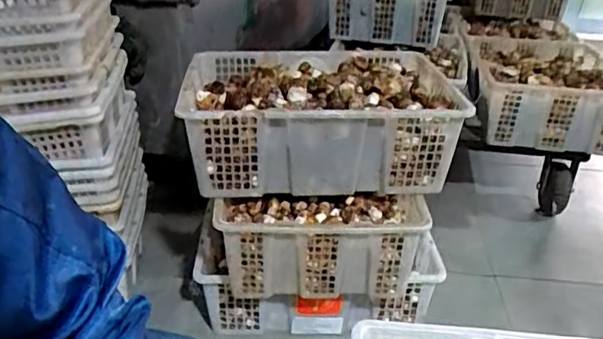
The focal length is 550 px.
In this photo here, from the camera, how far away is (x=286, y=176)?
0.998m

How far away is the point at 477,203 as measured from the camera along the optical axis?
157.3cm

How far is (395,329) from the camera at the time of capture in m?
0.688

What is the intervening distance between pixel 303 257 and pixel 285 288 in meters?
0.078

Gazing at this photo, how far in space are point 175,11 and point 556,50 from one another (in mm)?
973

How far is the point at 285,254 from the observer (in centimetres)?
92.7

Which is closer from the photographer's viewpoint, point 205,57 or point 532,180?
point 205,57

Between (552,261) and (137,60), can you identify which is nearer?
(552,261)

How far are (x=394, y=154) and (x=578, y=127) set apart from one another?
1.712ft

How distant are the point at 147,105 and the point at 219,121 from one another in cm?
67.6

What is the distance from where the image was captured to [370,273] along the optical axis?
0.952 meters

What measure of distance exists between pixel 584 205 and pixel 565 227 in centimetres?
11.7

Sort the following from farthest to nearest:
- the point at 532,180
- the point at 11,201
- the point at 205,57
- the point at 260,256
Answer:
the point at 532,180 > the point at 205,57 > the point at 260,256 > the point at 11,201

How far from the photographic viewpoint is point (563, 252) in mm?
1317

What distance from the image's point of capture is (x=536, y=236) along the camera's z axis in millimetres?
1381

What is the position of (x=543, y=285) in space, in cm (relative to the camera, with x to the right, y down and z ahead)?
(56.2, 27.0, 126.9)

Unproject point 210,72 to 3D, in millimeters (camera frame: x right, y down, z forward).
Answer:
(-209, -223, 1247)

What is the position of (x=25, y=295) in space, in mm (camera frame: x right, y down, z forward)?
(-145, 66, 287)

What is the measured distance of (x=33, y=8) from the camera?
2.833ft

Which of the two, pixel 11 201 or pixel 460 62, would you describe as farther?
pixel 460 62

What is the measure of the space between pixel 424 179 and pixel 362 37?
1.052m

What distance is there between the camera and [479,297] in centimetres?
132.1

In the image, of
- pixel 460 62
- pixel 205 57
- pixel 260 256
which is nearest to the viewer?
pixel 260 256
